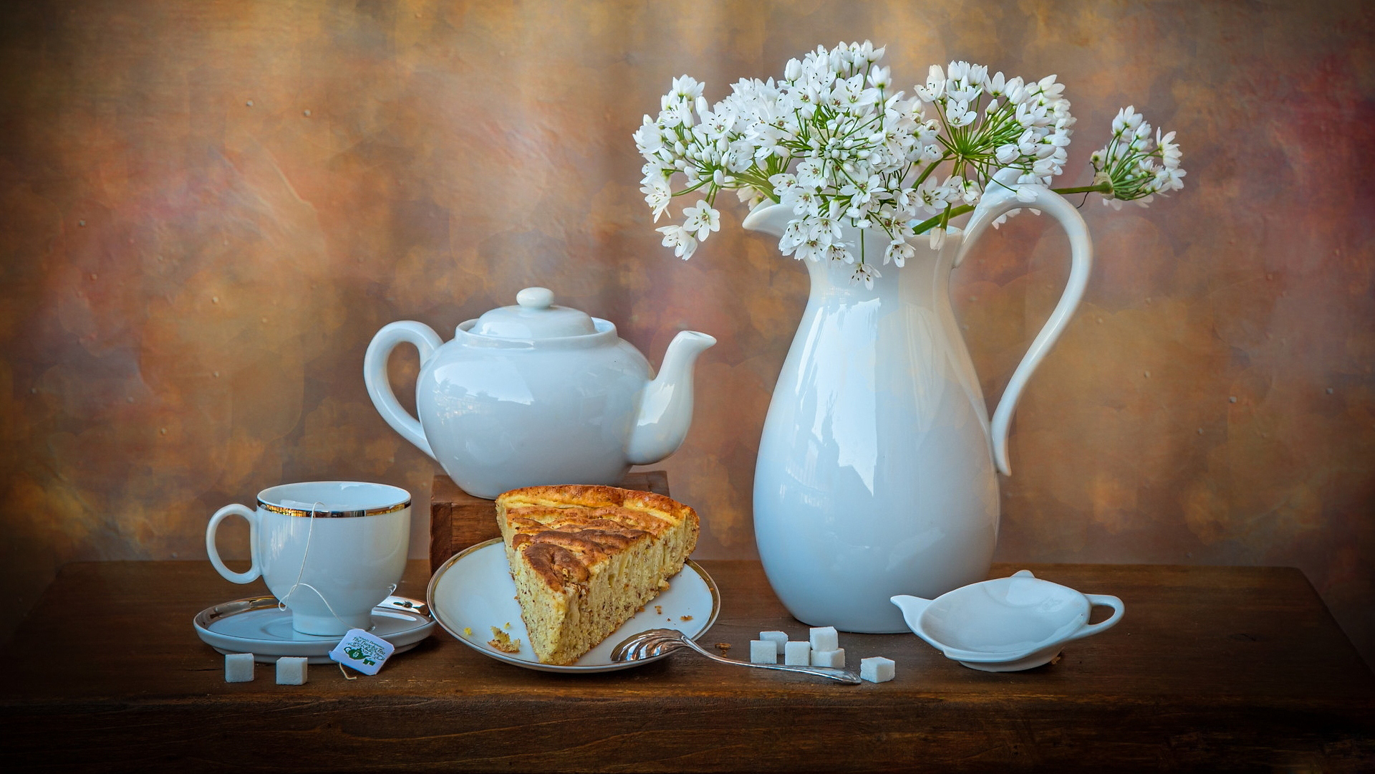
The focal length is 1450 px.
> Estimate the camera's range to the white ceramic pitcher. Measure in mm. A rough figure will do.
810
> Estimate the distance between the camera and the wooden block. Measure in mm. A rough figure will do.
916
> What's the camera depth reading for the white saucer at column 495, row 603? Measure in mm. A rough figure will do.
826
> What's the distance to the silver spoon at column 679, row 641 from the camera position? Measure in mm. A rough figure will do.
792
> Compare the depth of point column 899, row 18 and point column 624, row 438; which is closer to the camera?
point column 624, row 438
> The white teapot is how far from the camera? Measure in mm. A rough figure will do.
891
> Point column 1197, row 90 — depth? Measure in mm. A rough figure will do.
1095
